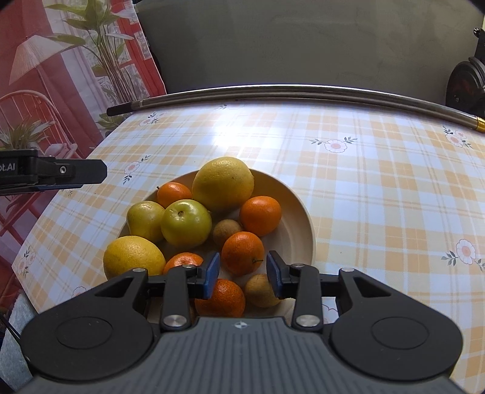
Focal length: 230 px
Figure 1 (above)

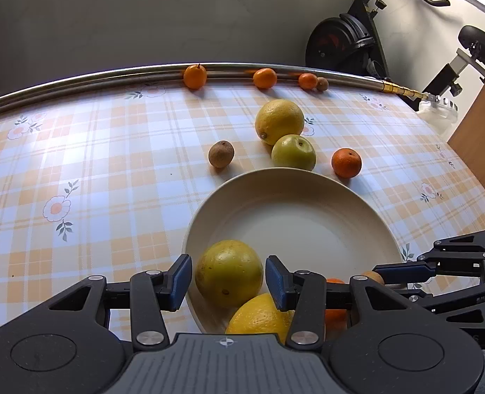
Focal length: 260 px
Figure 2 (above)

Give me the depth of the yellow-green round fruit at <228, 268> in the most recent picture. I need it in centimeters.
15.4 cm

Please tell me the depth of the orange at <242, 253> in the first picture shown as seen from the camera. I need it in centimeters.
13.2 cm

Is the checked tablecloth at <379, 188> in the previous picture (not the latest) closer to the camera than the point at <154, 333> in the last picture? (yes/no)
No

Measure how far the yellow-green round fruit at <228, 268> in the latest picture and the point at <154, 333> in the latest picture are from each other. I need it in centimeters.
9.3 cm

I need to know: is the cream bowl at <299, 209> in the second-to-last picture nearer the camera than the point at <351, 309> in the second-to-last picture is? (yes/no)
No

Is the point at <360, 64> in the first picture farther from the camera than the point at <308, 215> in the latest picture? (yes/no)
Yes

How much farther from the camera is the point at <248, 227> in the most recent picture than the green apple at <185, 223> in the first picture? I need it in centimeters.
7.3 cm

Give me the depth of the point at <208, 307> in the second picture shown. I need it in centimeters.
15.9 cm

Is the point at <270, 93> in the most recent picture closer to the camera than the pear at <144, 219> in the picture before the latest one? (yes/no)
No

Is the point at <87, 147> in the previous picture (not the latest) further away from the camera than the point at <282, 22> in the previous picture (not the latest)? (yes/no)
No

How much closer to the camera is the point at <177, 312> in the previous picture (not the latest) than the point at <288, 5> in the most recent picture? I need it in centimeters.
108.1 cm

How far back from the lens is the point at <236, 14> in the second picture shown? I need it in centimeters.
112.8 cm

